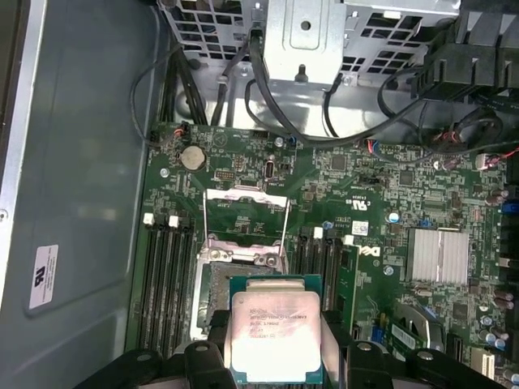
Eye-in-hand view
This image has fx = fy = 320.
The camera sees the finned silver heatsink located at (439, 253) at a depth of 10.1 in.
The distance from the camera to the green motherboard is 10.6 in.
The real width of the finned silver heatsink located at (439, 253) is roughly 1.8 in.
